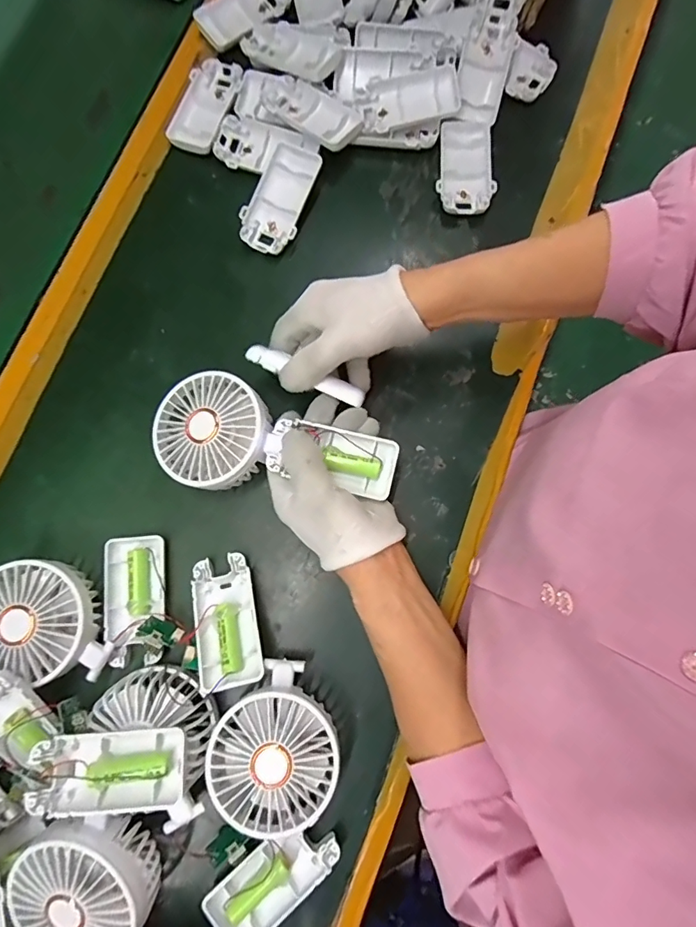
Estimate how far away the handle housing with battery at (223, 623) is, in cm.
36.0
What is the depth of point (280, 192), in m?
0.423
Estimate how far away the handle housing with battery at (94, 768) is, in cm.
30.5
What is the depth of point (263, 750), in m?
0.315
